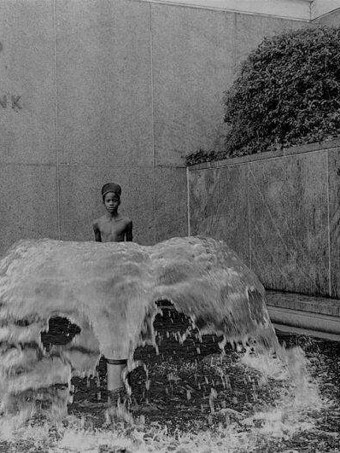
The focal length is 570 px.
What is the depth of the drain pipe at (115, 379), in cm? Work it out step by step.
Edge pixels: (115, 360), (115, 405)
Physical span ≈ 33.0 cm
Apparent span = 405 - 360 = 45 px
Distance = focal length × physical span / apparent span = 570 × 33.0 / 45 = 418.0 cm
